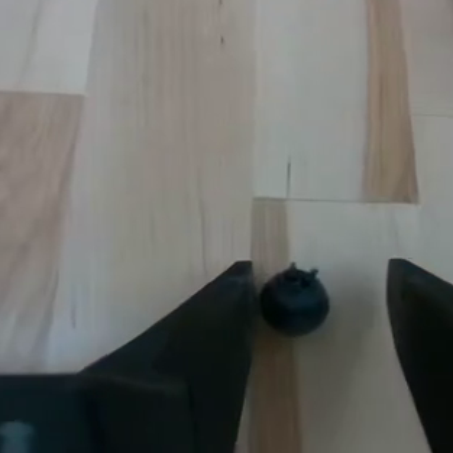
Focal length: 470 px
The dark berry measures 0.6 inches across.
